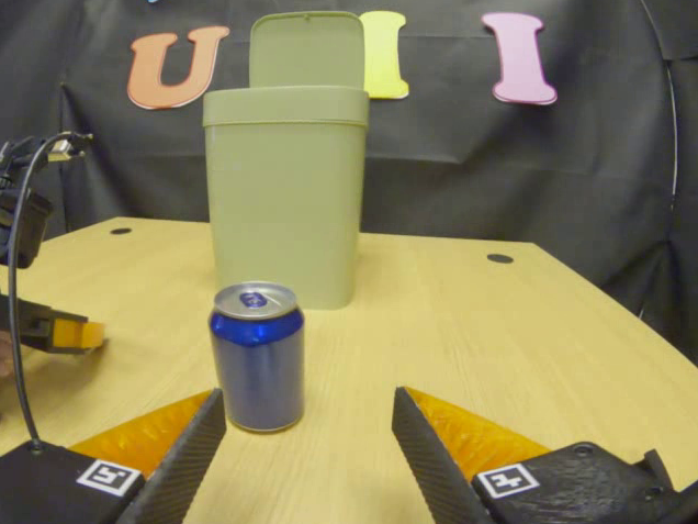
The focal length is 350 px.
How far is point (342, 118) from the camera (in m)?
0.36
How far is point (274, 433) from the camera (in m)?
0.23
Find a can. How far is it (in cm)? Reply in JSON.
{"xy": [255, 318], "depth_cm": 20.9}
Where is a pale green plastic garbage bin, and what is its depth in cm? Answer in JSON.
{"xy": [284, 131], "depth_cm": 36.8}
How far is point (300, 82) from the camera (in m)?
0.52
